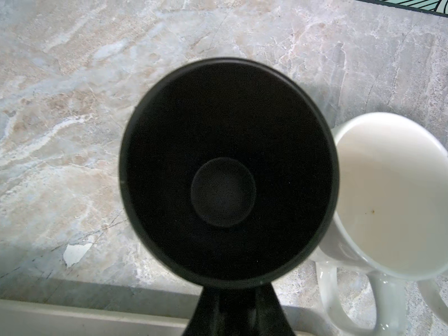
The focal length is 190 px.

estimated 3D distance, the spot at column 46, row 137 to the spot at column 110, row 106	0.06 m
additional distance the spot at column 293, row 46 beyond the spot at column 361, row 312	0.06 m
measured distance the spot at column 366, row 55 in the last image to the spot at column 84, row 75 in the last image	0.33 m
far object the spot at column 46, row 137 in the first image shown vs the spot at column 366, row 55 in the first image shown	the spot at column 366, row 55 in the first image shown
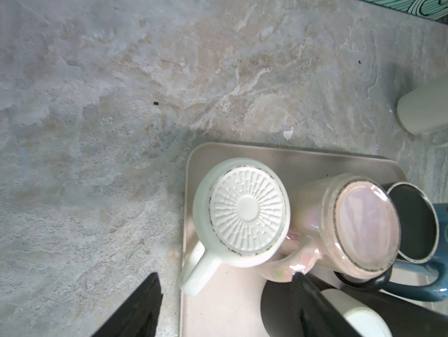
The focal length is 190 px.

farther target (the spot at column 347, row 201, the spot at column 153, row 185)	the spot at column 153, row 185
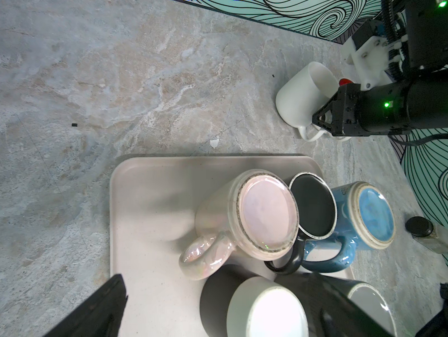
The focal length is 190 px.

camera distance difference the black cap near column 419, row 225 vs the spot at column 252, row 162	0.11 m
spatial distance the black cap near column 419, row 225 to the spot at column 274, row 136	0.40 m
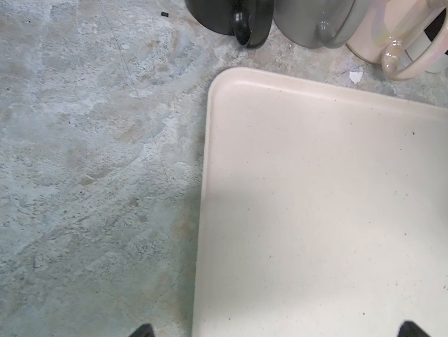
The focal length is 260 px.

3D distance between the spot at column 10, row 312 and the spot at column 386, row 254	0.27 m
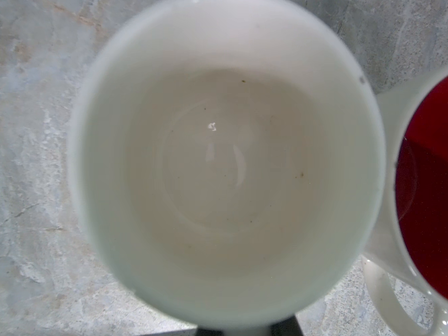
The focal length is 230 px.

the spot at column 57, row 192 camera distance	0.15 m
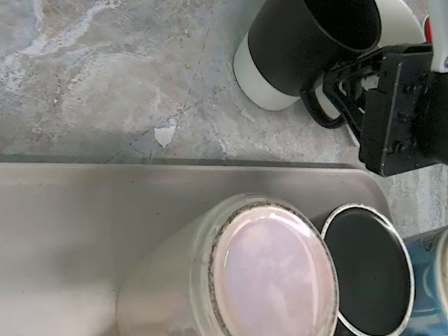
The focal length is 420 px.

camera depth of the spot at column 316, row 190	0.38 m
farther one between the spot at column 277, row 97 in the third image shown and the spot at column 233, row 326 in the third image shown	the spot at column 277, row 97 in the third image shown
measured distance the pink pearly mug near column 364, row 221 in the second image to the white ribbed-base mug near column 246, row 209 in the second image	0.11 m
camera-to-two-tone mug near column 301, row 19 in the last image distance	0.31 m
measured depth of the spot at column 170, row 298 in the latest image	0.19 m
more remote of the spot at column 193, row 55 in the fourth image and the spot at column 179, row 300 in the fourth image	the spot at column 193, row 55 in the fourth image
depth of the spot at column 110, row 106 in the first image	0.19 m
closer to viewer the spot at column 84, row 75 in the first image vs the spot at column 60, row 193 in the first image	the spot at column 60, row 193 in the first image
